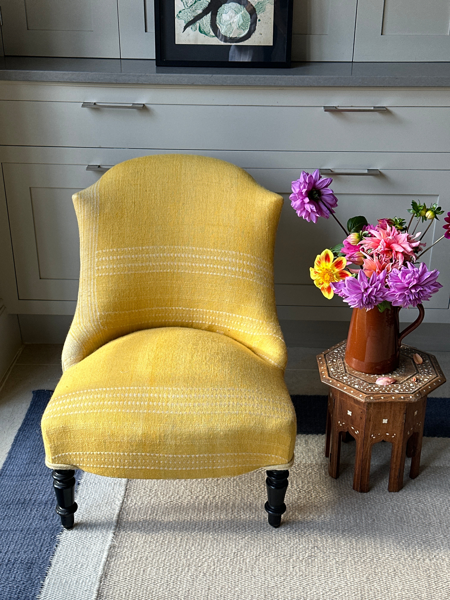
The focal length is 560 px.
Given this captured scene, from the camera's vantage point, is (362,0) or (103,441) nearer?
(103,441)

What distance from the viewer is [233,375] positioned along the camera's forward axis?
4.48ft

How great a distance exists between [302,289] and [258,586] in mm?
1063

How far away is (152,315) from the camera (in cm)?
160

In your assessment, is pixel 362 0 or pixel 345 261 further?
pixel 362 0

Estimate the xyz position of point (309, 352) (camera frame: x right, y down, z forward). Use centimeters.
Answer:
(34, 21, 226)

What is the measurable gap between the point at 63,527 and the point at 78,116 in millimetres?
1254

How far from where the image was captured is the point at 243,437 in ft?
4.19

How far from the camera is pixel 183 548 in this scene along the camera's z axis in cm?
141

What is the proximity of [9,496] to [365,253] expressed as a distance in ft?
3.85

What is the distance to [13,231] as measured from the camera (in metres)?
2.00

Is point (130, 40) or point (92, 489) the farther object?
point (130, 40)

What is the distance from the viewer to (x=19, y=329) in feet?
7.47

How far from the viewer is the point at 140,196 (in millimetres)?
1564

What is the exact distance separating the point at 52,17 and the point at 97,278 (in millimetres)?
1112

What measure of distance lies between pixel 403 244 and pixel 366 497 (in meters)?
0.74

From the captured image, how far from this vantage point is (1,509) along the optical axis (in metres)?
1.52

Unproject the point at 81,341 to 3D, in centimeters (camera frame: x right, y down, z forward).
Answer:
(-39, 11, 150)

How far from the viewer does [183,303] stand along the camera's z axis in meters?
1.60

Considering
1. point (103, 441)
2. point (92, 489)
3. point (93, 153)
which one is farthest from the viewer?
point (93, 153)

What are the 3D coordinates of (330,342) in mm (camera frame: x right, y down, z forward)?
(432, 174, 2277)

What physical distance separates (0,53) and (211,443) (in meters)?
1.69

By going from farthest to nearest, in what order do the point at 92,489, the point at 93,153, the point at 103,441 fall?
the point at 93,153
the point at 92,489
the point at 103,441
